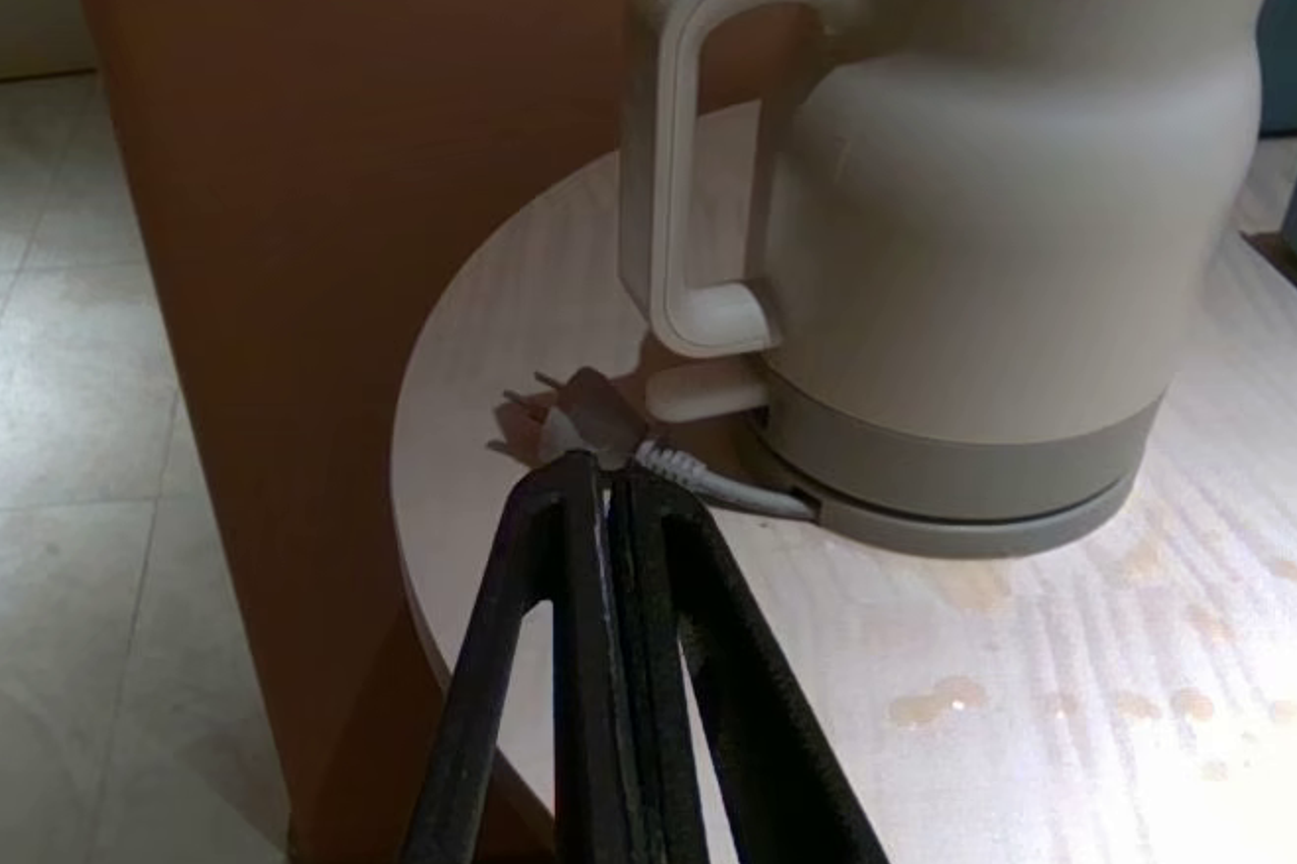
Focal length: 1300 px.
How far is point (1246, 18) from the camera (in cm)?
34.5
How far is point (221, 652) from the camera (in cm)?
153.0
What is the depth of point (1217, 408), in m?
0.50
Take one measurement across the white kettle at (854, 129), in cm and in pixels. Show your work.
True size ≈ 18.1 cm
Edge pixels: (630, 67), (1221, 232)
Apparent size = √((1221 − 630)² + (232 − 67)²) = 614 px
